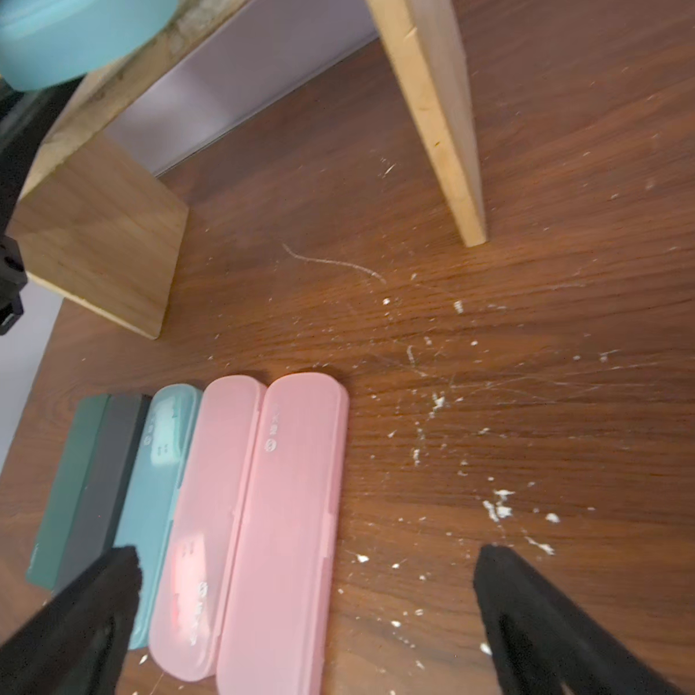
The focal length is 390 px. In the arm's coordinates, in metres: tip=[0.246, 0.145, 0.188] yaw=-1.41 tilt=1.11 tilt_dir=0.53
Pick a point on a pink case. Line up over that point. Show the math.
Pink case: at (275, 626)
Spot straight below the gripper: (476, 583)
Error right in the picture ~ -0.126 m
Error up in the picture ~ -0.024 m
Picture right, in the arm's axes = (cos(yaw), sin(yaw)) = (cos(-1.41), sin(-1.41)) = (0.160, -0.987)
Picture up, in the arm's axes = (-sin(yaw), cos(yaw)) = (0.987, 0.160)
Move = error right * picture right + error up * picture up = -0.126 * (0.160, -0.987) + (-0.024) * (0.987, 0.160) = (-0.044, 0.121) m
Goal = tip + move = (0.246, 0.145) + (-0.044, 0.121) = (0.202, 0.266) m
Length of the move = sqrt((-0.044)**2 + 0.121**2) = 0.129 m
Lined up before moving (within 0.02 m)? 0.129 >= 0.02, so no
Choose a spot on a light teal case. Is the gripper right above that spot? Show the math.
Light teal case: at (171, 421)
Spot straight below the gripper: (476, 583)
Error right in the picture ~ -0.264 m
Error up in the picture ~ 0.135 m
Picture right, in the arm's axes = (cos(yaw), sin(yaw)) = (cos(-1.41), sin(-1.41)) = (0.160, -0.987)
Picture up, in the arm's axes = (-sin(yaw), cos(yaw)) = (0.987, 0.160)
Move = error right * picture right + error up * picture up = -0.264 * (0.160, -0.987) + 0.135 * (0.987, 0.160) = (0.091, 0.282) m
Goal = tip + move = (0.246, 0.145) + (0.091, 0.282) = (0.337, 0.427) m
Length of the move = sqrt(0.091**2 + 0.282**2) = 0.296 m
Lined up (within 0.02 m)? 0.296 >= 0.02, so no
